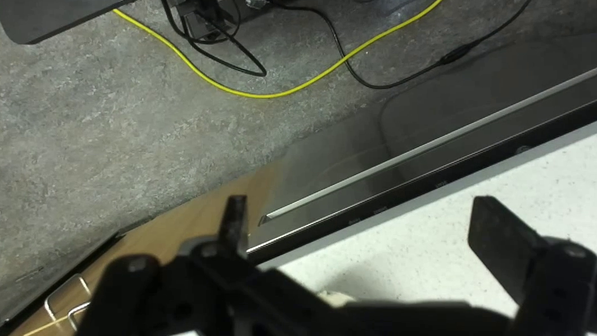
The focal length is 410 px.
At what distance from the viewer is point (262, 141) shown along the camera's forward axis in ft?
4.198

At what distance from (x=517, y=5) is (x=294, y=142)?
0.732 metres

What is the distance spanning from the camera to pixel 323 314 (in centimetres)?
8.6

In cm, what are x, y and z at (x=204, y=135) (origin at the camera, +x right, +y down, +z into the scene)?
(-29.6, -10.3, 128.8)

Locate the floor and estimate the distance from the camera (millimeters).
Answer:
[56,149], 1324 millimeters

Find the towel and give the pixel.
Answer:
[335, 297]

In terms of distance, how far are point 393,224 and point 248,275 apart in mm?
318

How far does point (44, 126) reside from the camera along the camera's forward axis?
4.294 feet

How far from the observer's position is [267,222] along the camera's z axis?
50.6 centimetres

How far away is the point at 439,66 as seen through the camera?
1.212m

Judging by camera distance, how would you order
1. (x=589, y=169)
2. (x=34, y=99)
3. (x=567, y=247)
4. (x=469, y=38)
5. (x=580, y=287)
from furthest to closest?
(x=34, y=99)
(x=469, y=38)
(x=589, y=169)
(x=567, y=247)
(x=580, y=287)

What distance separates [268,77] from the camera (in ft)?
4.113

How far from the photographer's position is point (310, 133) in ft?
4.171

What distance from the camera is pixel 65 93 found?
4.210 ft

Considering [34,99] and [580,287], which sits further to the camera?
[34,99]

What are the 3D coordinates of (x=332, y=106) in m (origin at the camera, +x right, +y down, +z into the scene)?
(0.103, -0.187, 1.250)

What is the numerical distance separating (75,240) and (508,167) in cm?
141.7

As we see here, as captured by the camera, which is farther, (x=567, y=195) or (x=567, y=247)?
(x=567, y=195)

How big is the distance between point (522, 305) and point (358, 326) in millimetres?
37
